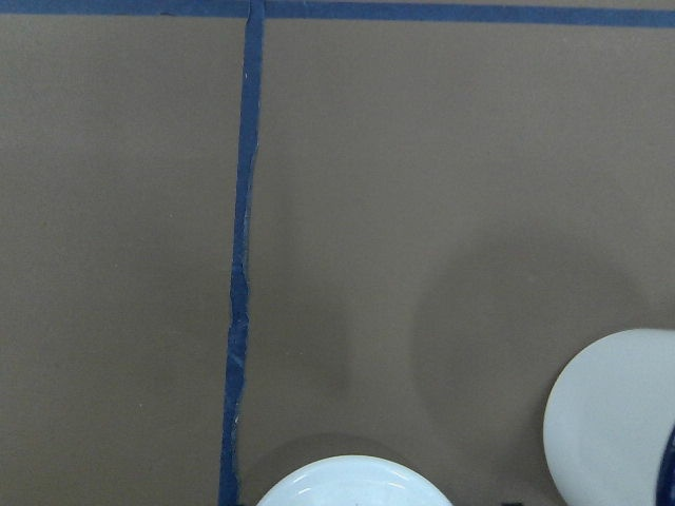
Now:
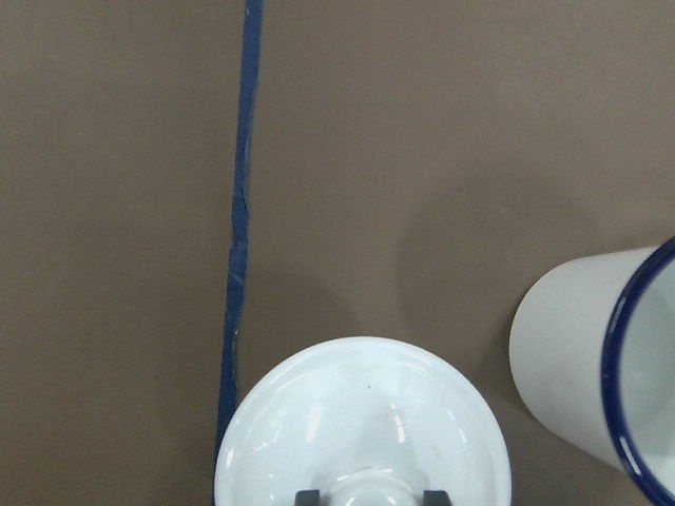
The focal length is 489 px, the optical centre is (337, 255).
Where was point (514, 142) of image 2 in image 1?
[539, 202]
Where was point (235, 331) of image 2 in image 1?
[236, 418]
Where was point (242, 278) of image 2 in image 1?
[241, 360]
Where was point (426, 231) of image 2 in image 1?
[443, 304]
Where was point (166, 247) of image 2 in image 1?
[162, 327]
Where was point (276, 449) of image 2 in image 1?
out of view
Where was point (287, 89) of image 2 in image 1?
[288, 154]
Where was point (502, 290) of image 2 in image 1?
[531, 369]
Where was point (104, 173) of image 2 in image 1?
[99, 250]
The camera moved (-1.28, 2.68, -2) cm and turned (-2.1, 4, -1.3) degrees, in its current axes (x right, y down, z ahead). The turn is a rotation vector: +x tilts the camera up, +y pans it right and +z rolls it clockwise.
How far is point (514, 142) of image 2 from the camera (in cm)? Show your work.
Same point in image 1: (539, 202)
Lens distortion: small
With the camera's turn undone = (539, 202) rotated by (2.1, -4, 1.3) degrees = (502, 190)
Disparity in y = 190 − 142 = 48 px
Pixels from centre = 190 − 255 = -65 px
Depth = (focal length × move down − pixels from centre × move ahead) / disparity = (489 × 2.68 − (-65) × (-2)) / 48 = (1310.52 − 130) / 48 = 1180.52 / 48 = 24.6 cm
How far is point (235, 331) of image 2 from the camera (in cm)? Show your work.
Same point in image 1: (236, 418)
Lens distortion: small
With the camera's turn undone = (236, 418) rotated by (2.1, -4, 1.3) degrees = (198, 398)
Disparity in y = 398 − 331 = 67 px
Pixels from centre = 398 − 255 = 143 px
Depth = (focal length × move down − pixels from centre × move ahead) / disparity = (489 × 2.68 − 143 × (-2)) / 67 = (1310.52 − (-286)) / 67 = 1596.52 / 67 = 23.8 cm
